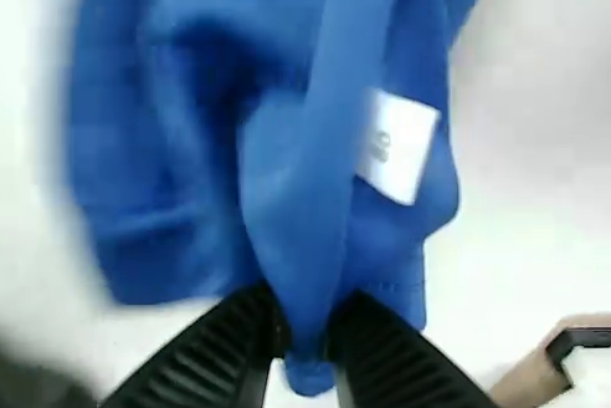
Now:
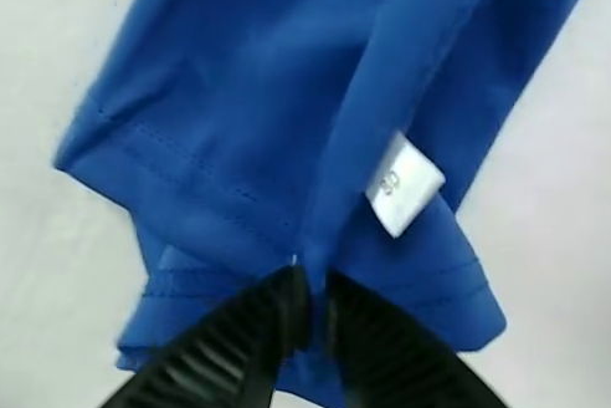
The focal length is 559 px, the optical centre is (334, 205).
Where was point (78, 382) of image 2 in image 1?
[73, 290]
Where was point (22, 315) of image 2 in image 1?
[8, 234]
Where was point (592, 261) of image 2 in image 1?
[526, 107]
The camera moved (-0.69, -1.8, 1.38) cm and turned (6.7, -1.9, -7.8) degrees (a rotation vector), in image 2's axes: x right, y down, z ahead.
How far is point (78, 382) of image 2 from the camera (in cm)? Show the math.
In image 1: (73, 290)
Lens distortion: small
Corrected for the turn = (73, 290) rotated by (-6.7, 1.9, 7.8) degrees = (76, 321)
Shift in y = 321 - 382 = -61 px
Pixels from centre = 321 - 205 = 116 px
Depth = (focal length * move down - pixels from centre * move ahead) / shift = (559 * (-1.8) - 116 * 1.38) / (-61) = (-1006.2 - 160.08) / (-61) = -1166.28 / (-61) = 19.1 cm
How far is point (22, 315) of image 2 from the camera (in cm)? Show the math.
In image 1: (8, 234)
Lens distortion: small
Corrected for the turn = (8, 234) rotated by (-6.7, 1.9, 7.8) degrees = (24, 256)
Shift in y = 256 - 315 = -59 px
Pixels from centre = 256 - 205 = 51 px
Depth = (focal length * move down - pixels from centre * move ahead) / shift = (559 * (-1.8) - 51 * 1.38) / (-59) = (-1006.2 - 70.38) / (-59) = -1076.58 / (-59) = 18.2 cm
